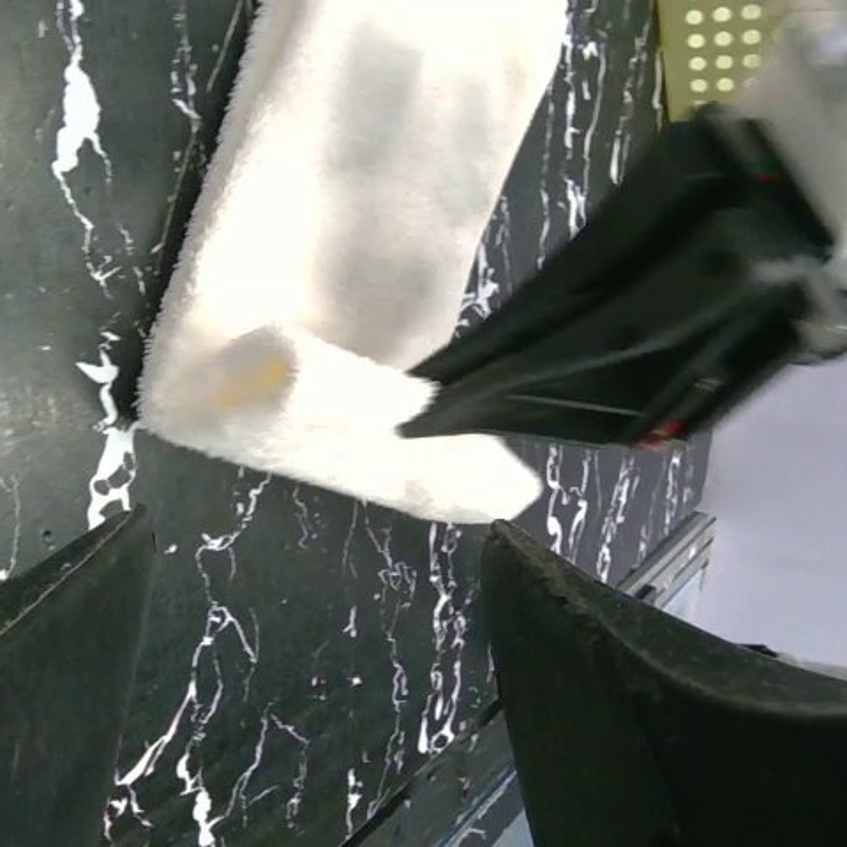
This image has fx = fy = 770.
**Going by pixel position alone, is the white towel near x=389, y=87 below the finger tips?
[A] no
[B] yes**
A

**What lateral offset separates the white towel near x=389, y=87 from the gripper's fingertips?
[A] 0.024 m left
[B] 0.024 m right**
B

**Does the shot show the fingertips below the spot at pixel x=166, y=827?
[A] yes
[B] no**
B

